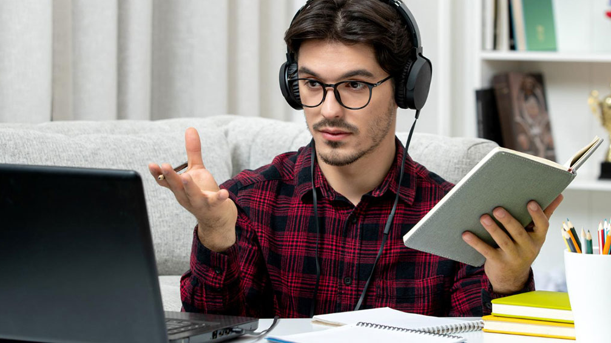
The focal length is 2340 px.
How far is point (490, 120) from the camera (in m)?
4.690
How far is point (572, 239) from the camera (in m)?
3.042
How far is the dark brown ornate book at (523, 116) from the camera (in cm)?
477.0
